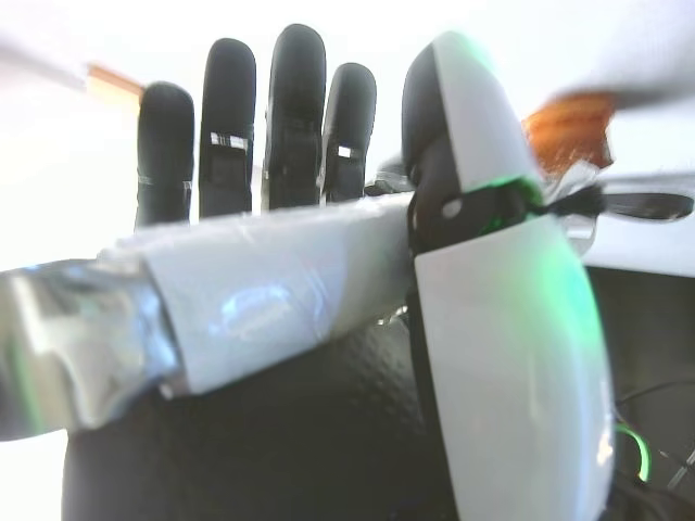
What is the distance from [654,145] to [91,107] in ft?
1.425

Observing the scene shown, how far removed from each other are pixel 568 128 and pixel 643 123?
4.4 cm

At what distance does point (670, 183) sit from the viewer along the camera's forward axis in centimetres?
21.9

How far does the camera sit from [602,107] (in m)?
0.161

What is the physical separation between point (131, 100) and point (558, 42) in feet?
0.928

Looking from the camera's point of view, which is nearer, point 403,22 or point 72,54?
point 403,22

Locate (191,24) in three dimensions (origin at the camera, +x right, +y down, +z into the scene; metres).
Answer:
(-0.084, -0.136, 0.177)

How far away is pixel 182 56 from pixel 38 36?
10.7 centimetres

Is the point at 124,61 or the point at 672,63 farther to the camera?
the point at 124,61

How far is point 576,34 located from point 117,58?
10.63 inches

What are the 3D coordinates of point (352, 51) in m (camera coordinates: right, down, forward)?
(0.002, -0.116, 0.172)

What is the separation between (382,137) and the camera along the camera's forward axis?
0.259m

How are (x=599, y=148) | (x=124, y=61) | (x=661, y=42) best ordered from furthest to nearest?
(x=124, y=61)
(x=599, y=148)
(x=661, y=42)

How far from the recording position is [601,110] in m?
0.162

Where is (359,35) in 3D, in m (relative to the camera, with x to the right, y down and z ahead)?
(0.005, -0.116, 0.160)

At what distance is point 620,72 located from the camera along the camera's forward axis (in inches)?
5.54

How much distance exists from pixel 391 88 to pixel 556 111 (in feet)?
0.289

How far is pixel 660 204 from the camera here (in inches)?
8.50

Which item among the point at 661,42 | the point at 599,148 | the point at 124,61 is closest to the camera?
the point at 661,42

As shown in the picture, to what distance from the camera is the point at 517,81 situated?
0.164 meters

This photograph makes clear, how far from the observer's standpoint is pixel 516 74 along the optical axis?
0.159 meters

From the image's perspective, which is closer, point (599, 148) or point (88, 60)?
point (599, 148)

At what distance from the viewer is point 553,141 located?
16.9cm
